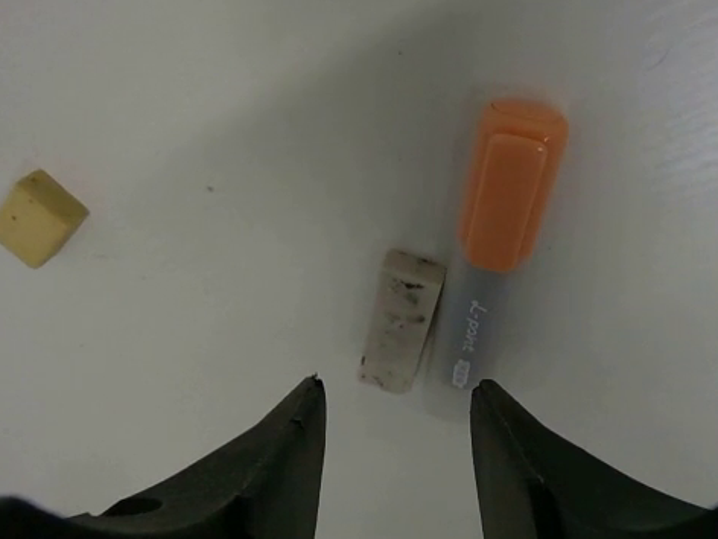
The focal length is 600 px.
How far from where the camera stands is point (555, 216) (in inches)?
6.69

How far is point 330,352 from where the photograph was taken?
22.9cm

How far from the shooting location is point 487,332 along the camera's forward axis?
0.610ft

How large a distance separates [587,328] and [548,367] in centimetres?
2.2

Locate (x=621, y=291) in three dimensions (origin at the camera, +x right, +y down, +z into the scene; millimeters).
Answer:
(80, 7, 177)

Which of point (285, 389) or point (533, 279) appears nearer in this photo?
point (533, 279)

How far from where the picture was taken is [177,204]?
0.690 ft

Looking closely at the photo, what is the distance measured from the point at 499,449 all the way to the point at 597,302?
100 mm

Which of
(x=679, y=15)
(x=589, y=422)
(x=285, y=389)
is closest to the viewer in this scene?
(x=679, y=15)

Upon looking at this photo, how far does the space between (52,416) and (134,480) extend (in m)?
0.055

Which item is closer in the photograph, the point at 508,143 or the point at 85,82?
the point at 508,143

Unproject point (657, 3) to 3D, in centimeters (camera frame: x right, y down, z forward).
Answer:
(6.8, -6.1, 13.4)

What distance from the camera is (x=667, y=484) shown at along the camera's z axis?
0.709 feet

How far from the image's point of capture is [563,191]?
0.165 metres

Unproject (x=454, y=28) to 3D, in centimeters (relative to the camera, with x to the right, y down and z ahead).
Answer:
(2.4, -6.0, 15.1)

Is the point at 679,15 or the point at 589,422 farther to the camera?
the point at 589,422

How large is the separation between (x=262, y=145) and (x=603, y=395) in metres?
0.141

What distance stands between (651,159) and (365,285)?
0.098 metres

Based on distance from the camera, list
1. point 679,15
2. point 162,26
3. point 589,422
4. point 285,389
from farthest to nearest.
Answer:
point 285,389 → point 589,422 → point 162,26 → point 679,15

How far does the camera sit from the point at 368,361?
213 millimetres

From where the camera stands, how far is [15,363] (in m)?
0.297

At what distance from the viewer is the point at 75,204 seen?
0.222 meters

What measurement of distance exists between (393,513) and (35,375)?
0.185m
